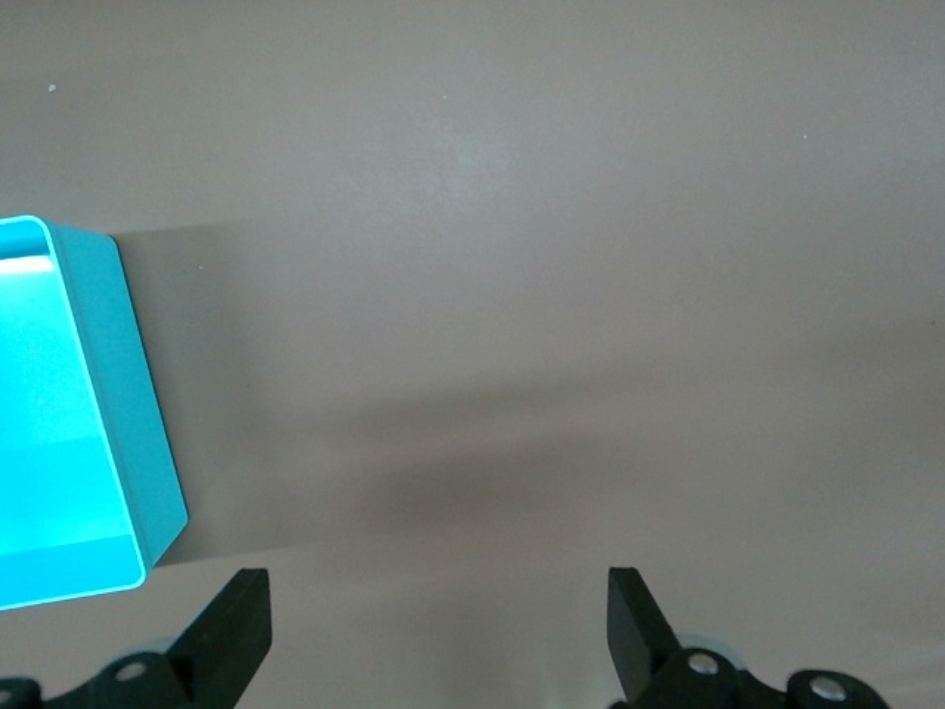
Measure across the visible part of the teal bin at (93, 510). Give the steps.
Real size ≈ 31.6 cm
Edge pixels: (93, 234), (93, 593)
Size in the image = 593 − 234 = 359 px
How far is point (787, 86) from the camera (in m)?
0.526
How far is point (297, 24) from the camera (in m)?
0.508
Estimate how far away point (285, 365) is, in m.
0.565
